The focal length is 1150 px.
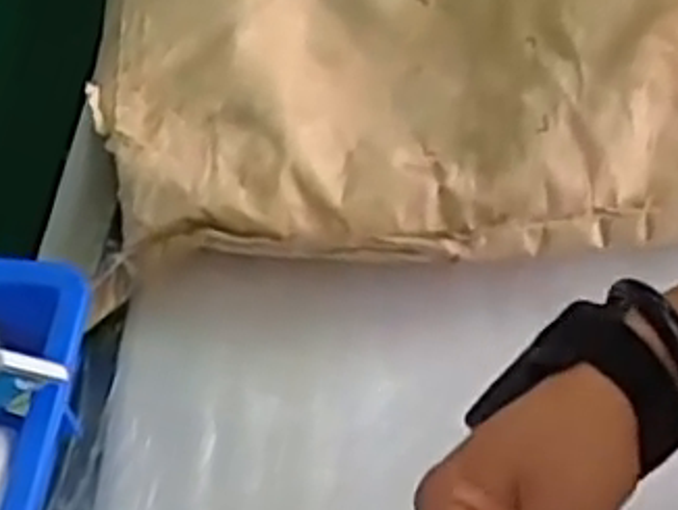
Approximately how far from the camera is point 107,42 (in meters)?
0.716

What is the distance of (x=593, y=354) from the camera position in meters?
0.432

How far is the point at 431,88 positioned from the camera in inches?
26.57

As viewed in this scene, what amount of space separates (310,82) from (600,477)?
13.26 inches

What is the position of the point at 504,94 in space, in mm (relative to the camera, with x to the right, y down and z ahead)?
(96, -93, 664)

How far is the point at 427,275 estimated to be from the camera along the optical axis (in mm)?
654

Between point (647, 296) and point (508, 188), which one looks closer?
point (647, 296)

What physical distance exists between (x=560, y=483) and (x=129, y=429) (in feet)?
1.003

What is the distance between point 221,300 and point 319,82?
0.464 feet

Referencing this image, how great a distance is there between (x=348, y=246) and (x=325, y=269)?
19mm

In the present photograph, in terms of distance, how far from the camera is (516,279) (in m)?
0.660

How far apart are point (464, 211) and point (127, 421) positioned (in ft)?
0.724

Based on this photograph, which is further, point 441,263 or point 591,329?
point 441,263

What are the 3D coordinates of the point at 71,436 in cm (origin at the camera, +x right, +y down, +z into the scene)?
(-14.7, 9.9, 64.7)

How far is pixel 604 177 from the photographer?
2.122 ft

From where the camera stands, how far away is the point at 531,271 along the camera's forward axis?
66.0 centimetres

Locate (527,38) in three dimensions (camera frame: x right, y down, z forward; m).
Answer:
(0.110, -0.126, 0.665)

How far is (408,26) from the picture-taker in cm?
69.2

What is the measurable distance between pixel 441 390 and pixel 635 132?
0.178m

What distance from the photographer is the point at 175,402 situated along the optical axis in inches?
25.05
